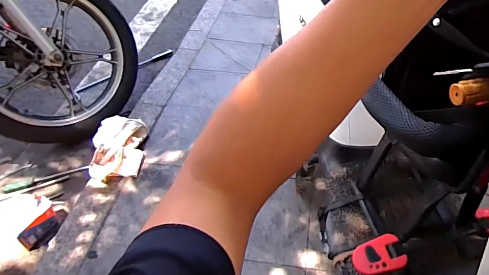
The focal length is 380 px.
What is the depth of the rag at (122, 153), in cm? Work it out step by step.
Edges: (118, 115), (118, 177)
True size ≈ 20.9 cm
Size in pixels = 177 - 115 = 62 px
Distance from the camera = focal length * true size / size in pixels = 380 * 20.9 / 62 = 128.1 cm
